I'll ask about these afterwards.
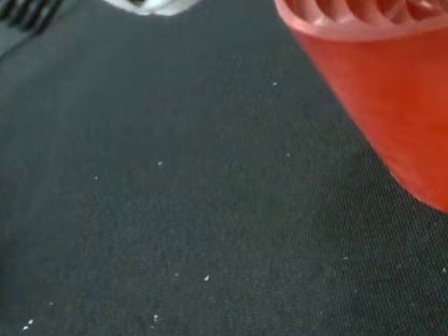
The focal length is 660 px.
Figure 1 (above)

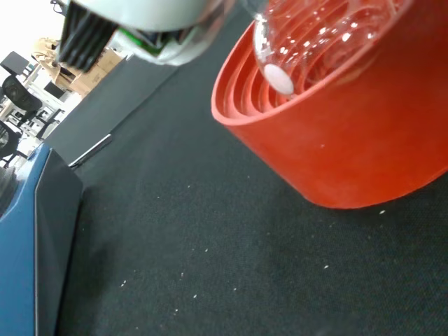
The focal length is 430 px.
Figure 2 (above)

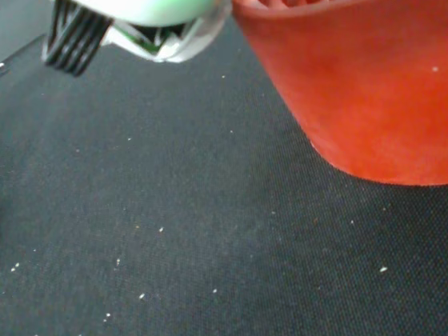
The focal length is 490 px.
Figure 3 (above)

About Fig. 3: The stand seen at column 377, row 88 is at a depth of ten centimetres.
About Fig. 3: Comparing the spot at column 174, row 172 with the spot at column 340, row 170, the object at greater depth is the spot at column 174, row 172.
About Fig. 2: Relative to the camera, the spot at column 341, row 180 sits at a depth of fourteen centimetres.
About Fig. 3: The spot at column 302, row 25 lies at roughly nine centimetres from the camera.
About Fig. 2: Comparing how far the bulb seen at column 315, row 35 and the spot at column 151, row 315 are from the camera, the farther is the spot at column 151, row 315.
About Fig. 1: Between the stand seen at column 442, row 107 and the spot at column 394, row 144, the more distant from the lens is the spot at column 394, row 144.
